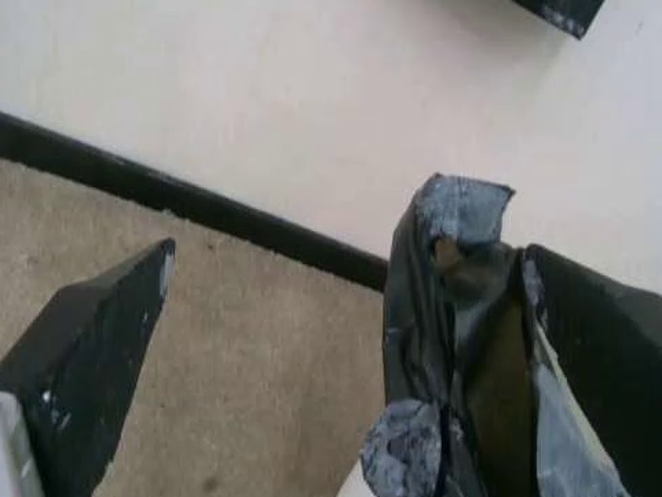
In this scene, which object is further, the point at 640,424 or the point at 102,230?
the point at 102,230

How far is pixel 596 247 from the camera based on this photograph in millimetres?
791

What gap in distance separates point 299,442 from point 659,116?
2.024 feet

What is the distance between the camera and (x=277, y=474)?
0.538 m

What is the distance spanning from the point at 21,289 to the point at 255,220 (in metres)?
0.324

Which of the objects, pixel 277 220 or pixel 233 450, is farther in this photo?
pixel 277 220

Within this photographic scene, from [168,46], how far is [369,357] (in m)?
0.446

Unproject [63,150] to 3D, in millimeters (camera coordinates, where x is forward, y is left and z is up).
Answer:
(611, 376, 103)

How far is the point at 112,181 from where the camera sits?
2.109ft

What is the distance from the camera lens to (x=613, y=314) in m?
0.095

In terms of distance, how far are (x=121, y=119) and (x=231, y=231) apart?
205 mm

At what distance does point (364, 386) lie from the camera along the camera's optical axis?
2.222 feet

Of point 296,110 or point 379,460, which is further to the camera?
point 296,110

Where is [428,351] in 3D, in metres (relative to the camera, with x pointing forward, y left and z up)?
(0.347, -0.076, -0.060)

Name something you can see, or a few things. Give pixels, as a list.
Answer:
- garbage bag (457, 379)

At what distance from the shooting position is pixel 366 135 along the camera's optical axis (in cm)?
64.5

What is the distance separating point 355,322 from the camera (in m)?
0.741

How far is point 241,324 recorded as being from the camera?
63.7 cm
